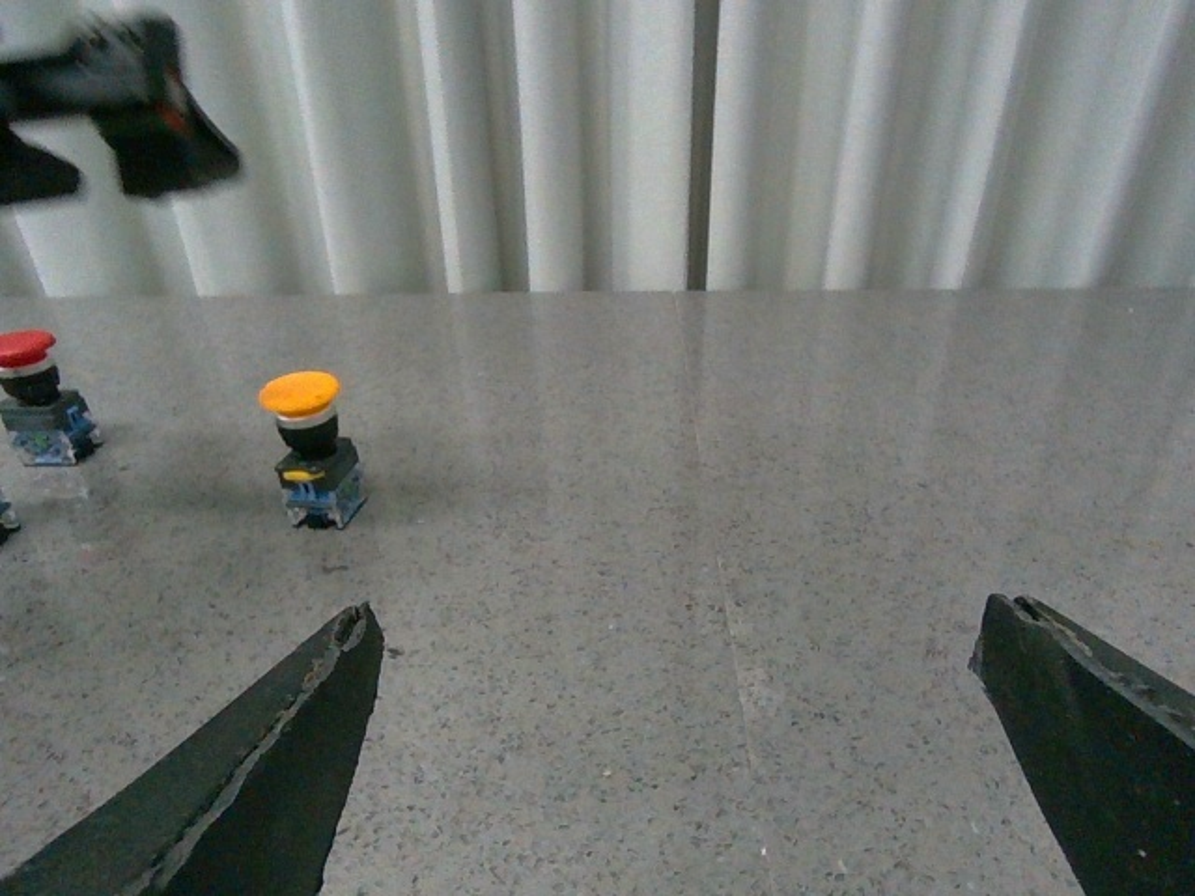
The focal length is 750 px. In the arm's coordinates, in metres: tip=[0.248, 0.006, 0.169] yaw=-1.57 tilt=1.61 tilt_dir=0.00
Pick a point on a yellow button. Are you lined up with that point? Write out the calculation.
Yellow button: at (309, 450)
Where the gripper would land if lowered straight down: below the picture
Offset right in the picture ~ -0.154 m
Offset up in the picture ~ 0.247 m
Picture right, in the arm's axes = (cos(yaw), sin(yaw)) = (cos(-1.57), sin(-1.57)) = (0.001, -1.000)
Picture up, in the arm's axes = (-sin(yaw), cos(yaw)) = (1.000, 0.001)
Move = offset right * picture right + offset up * picture up = -0.154 * (0.001, -1.000) + 0.247 * (1.000, 0.001) = (0.247, 0.154) m
New position = tip + move = (0.248, 0.006) + (0.247, 0.154) = (0.495, 0.160) m
Length of the move = sqrt(0.247**2 + 0.154**2) = 0.291 m
Lined up (within 0.02 m)? 0.291 >= 0.02, so no
